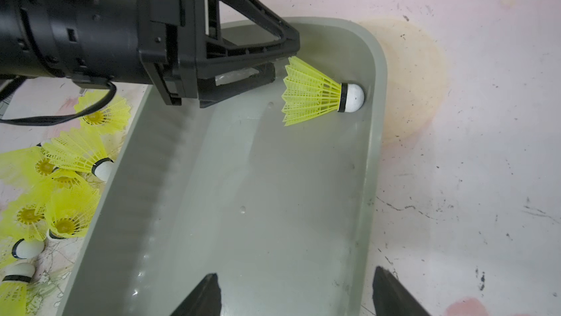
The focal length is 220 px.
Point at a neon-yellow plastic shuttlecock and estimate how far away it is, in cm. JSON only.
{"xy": [72, 203], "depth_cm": 29.2}
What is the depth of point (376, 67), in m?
0.17
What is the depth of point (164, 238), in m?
0.26
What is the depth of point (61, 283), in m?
0.30
